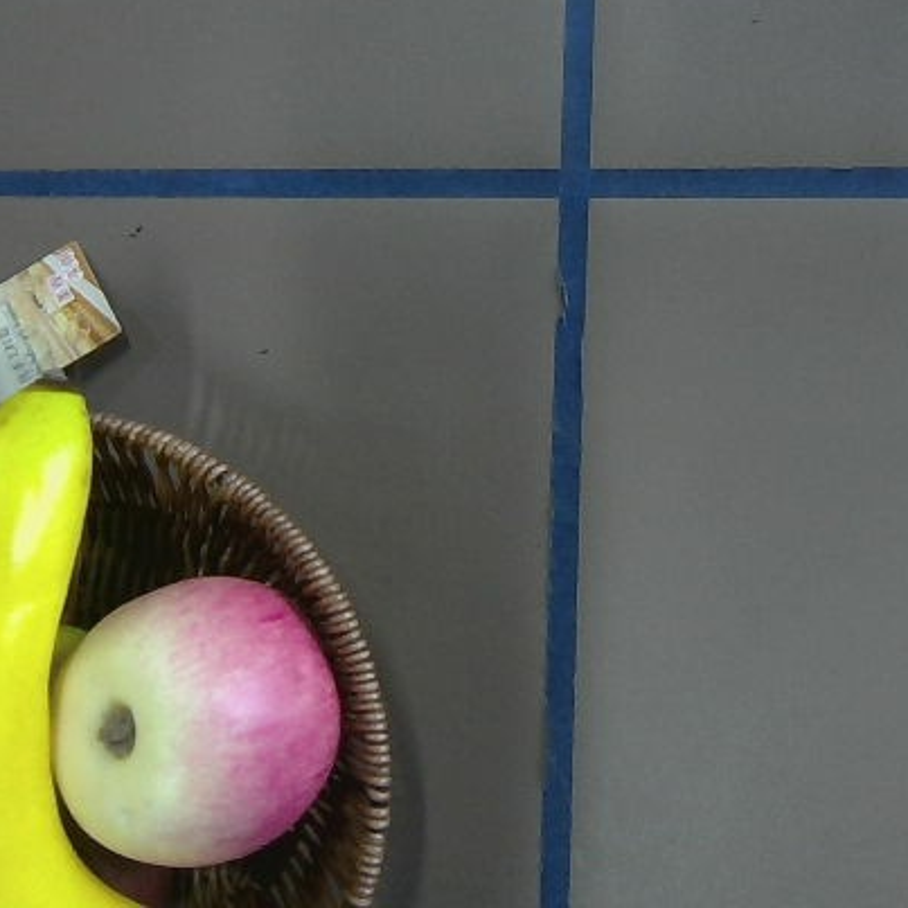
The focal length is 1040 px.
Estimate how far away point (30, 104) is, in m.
0.381
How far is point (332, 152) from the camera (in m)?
0.366
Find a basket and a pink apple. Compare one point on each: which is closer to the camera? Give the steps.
Basket: at (174, 514), depth: about 35.8 cm
Pink apple: at (194, 704), depth: about 28.1 cm
Depths: 28.1 < 35.8
Answer: pink apple
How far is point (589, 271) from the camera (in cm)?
35.5
